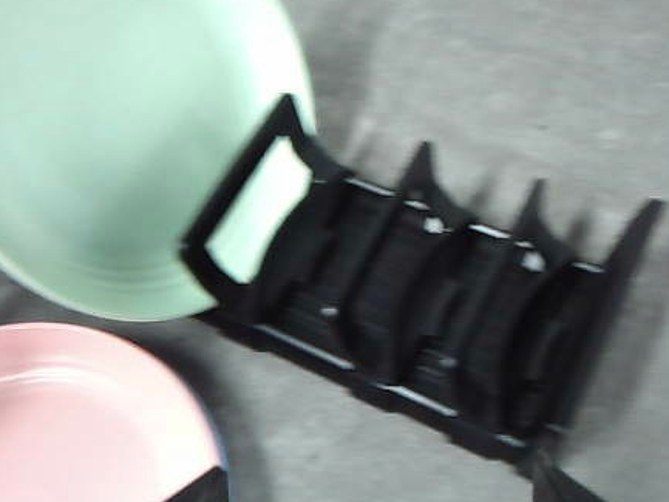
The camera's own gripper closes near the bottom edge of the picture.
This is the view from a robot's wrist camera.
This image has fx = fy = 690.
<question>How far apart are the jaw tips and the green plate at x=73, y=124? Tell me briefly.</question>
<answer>Something like 0.269 m.</answer>
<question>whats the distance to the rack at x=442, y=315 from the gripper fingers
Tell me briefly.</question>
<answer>Around 0.237 m to the rack at x=442, y=315.</answer>
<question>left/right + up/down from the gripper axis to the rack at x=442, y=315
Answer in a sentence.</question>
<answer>It's 0.033 m to the right and 0.054 m down in the gripper's frame.</answer>
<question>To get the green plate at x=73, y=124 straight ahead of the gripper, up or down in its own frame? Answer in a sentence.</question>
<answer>Go up.</answer>
